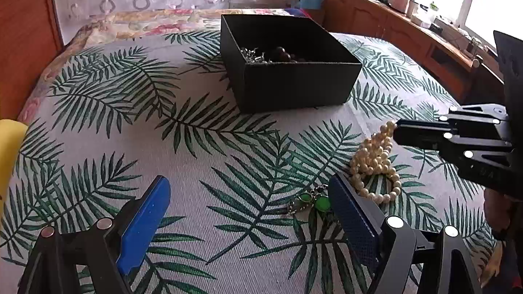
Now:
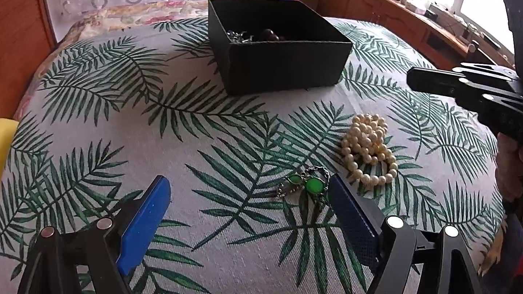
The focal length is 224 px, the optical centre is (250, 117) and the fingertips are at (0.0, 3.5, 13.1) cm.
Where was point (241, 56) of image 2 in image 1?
[255, 75]
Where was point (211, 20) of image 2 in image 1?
[224, 36]
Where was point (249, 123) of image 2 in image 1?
[261, 141]
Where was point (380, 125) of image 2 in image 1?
[385, 144]
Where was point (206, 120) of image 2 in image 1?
[220, 137]
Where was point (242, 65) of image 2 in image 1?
[256, 85]
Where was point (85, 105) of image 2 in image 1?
[96, 115]
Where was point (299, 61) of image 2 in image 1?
[310, 81]
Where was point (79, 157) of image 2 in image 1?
[92, 169]
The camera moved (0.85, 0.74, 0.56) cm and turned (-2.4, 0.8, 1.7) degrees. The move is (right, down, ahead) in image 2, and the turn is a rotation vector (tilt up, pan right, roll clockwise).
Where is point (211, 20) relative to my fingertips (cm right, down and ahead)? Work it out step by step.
Match in image 1: (224, 36)
Lens distortion: small
Corrected for the turn = (224, 36) rotated by (2.4, -0.8, -1.7) degrees = (218, 26)
Shift in x = 218 - 211 = 7 px, too small to triangulate
Depth by eye ~ 23.8 cm
Right of the camera ~ -4.4 cm
Down from the camera ~ -11.1 cm
From the fingertips = (right, down, depth) - fingertips = (-4.4, -11.1, 23.8) - (0.0, 3.5, 13.1) = (-4.4, -14.6, 10.7) cm
Would closing now pinch that exact spot? no
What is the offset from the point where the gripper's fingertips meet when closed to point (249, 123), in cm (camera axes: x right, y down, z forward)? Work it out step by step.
Match in image 1: (261, 141)
Lens distortion: small
Corrected for the turn = (261, 141) rotated by (2.4, -0.8, -1.7) degrees = (258, 131)
Shift in x = 258 - 249 = 9 px, too small to triangulate
Depth by eye ~ 18.8 cm
Right of the camera = (x - centre x) * depth / focal length = (249 - 250) * 18.8 / 224 = -0.1 cm
Down from the camera = (y - centre y) * depth / focal length = (123 - 117) * 18.8 / 224 = 0.5 cm
From the fingertips = (right, down, depth) - fingertips = (-0.1, 0.5, 18.8) - (0.0, 3.5, 13.1) = (-0.1, -3.0, 5.7) cm
Would closing now pinch that exact spot? no
